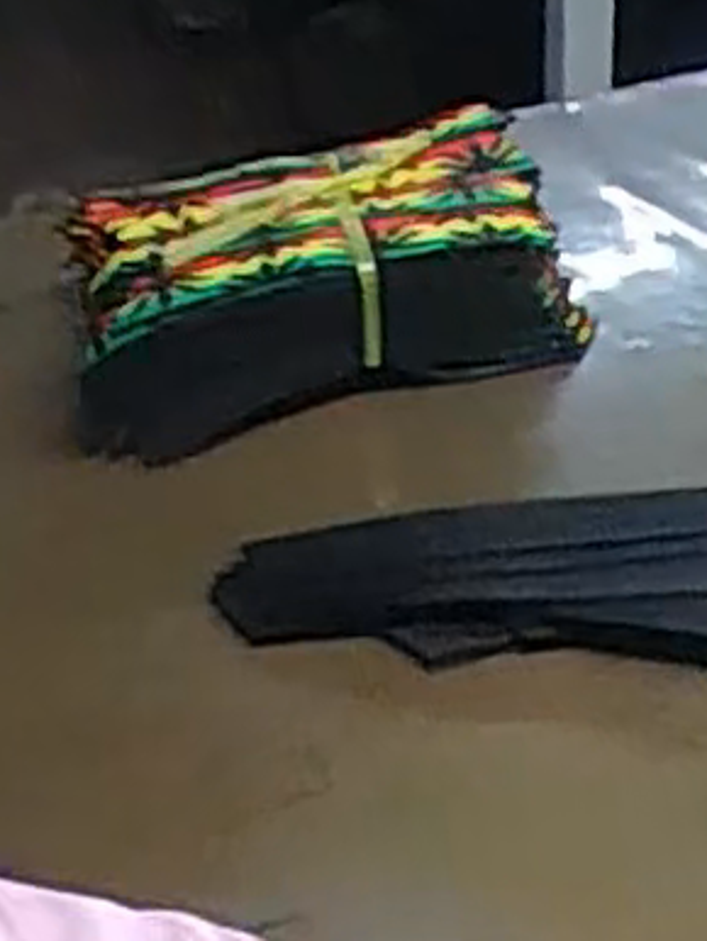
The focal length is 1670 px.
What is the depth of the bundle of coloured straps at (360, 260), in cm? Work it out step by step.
Edges: (81, 345), (558, 233)
Physical size ≈ 19.2 cm
Size in pixels = √((558 − 81)² + (345 − 233)²) = 490 px
Depth = focal length × physical size ÷ size in pixels = 1670 × 19.2 ÷ 490 = 65.4 cm
